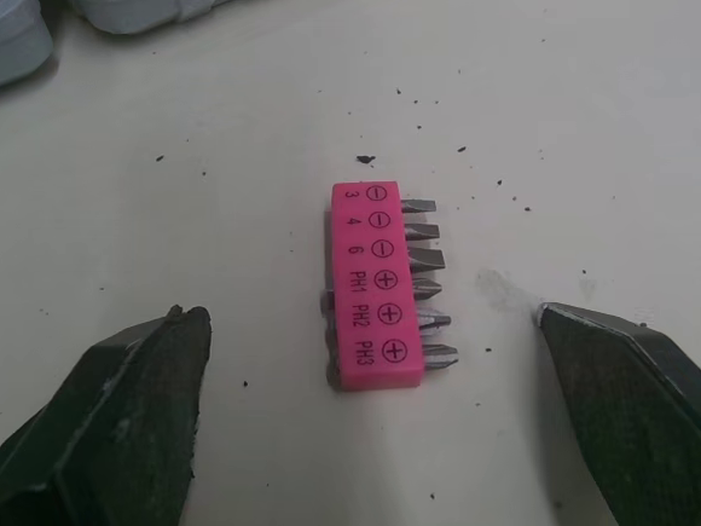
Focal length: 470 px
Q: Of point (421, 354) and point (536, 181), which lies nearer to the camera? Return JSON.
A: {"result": "point (421, 354)"}
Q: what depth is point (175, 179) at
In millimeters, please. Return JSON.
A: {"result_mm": 121}
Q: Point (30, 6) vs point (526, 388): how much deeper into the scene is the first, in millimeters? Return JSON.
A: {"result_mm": 35}
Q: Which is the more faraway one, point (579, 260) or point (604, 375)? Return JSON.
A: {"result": "point (579, 260)"}
